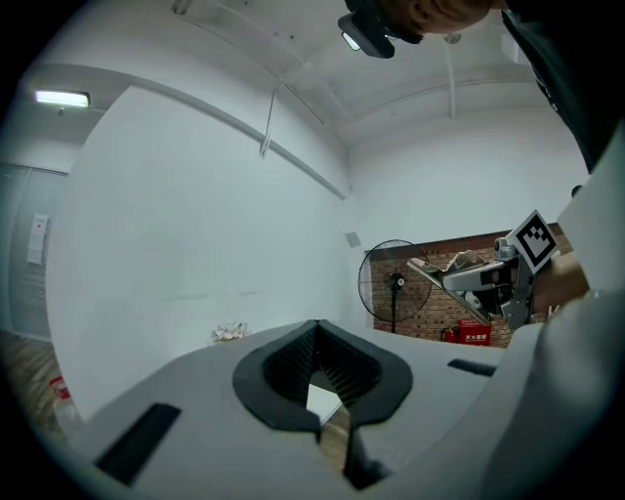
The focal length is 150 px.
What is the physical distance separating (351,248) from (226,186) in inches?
63.77

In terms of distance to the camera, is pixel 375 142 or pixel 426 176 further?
pixel 375 142

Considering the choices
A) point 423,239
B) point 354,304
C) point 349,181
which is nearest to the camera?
point 423,239

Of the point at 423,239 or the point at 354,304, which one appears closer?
the point at 423,239

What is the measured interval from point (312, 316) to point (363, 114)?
261.5 centimetres

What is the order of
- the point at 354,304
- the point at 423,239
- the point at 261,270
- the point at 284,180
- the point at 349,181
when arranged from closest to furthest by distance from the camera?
the point at 261,270 → the point at 284,180 → the point at 423,239 → the point at 354,304 → the point at 349,181

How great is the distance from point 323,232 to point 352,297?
0.94 meters

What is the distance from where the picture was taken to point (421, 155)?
1523 mm

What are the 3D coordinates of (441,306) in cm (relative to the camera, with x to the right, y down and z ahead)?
(150.2, 68.5, 135.2)

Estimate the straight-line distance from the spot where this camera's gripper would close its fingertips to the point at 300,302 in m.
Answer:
1.07

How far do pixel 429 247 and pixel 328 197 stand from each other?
136.8 centimetres

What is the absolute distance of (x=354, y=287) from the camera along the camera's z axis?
6.051ft

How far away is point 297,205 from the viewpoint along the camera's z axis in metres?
1.23

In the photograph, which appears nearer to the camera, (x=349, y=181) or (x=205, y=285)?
(x=205, y=285)

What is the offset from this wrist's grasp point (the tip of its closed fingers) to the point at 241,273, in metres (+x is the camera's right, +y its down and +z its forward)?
(-0.421, 0.093, 0.670)

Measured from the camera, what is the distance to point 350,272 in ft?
6.13

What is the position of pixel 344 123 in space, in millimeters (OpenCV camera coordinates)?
(436, -1839, 1764)

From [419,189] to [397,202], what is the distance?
317 mm

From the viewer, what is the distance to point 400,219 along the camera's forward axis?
1630 millimetres

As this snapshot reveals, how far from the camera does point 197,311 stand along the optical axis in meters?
0.56

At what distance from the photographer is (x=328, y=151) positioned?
173.1 centimetres

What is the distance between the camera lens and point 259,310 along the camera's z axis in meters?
0.83

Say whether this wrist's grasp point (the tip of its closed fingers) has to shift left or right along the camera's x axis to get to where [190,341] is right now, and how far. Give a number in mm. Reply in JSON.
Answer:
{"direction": "left", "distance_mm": 590}

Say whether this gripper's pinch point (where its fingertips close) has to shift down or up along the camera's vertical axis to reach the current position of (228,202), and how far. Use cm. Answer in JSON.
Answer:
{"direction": "up", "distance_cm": 31.7}

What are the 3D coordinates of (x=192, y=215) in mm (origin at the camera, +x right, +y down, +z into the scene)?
(-604, -164, 601)

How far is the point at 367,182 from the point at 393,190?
0.40 meters

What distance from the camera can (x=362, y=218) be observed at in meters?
1.92
